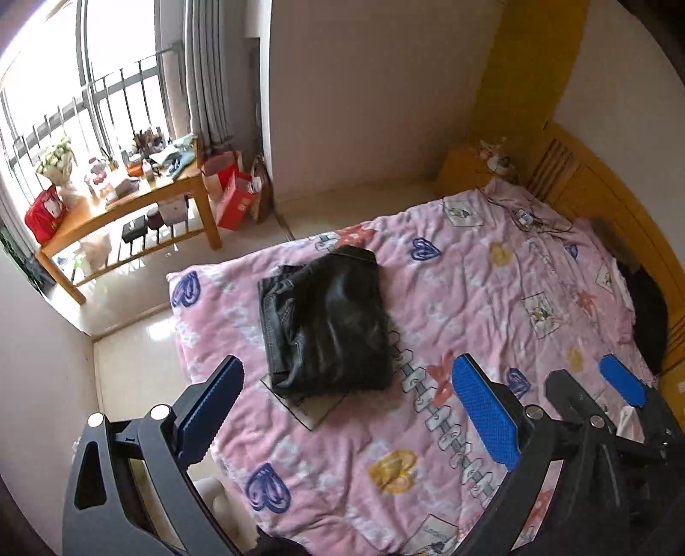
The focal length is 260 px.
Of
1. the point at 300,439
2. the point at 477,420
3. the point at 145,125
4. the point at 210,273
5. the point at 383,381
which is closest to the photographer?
the point at 477,420

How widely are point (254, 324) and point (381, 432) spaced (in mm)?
422

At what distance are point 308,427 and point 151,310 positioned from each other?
3.728 feet

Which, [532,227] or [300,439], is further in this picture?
[532,227]

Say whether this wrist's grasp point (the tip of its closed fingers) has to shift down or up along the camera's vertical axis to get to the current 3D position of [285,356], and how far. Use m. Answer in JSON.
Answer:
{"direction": "down", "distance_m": 0.145}

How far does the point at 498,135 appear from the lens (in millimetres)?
1427

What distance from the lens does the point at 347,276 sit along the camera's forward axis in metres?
0.72

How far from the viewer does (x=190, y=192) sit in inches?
39.78

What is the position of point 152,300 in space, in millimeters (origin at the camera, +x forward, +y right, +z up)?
(1154, -1070, -111)

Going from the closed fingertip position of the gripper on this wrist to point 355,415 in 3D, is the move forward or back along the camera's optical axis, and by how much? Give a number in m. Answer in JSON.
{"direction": "forward", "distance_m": 0.426}

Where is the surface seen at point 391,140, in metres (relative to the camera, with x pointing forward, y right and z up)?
(1.483, 0.297, 0.898)

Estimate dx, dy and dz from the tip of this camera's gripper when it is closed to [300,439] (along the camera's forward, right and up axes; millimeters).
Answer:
(374, -100, -325)

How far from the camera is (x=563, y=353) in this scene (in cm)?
70.7

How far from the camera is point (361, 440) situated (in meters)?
0.52

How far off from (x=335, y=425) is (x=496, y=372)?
0.49 m

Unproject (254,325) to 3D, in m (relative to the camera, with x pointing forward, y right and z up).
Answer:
(0.653, -0.239, -0.121)

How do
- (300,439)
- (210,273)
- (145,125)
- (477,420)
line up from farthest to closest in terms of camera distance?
(145,125), (210,273), (300,439), (477,420)

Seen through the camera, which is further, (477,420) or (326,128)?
(326,128)

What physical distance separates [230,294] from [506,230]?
115.2cm

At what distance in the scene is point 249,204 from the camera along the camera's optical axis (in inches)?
54.00

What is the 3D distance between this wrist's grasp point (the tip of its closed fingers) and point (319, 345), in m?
0.47

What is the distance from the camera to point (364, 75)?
1.04 metres

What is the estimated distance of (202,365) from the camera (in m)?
0.55

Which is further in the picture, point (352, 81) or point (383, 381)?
point (352, 81)

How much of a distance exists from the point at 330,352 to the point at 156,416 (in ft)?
1.72

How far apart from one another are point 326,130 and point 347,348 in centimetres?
116.8

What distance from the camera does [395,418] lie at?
0.56 meters
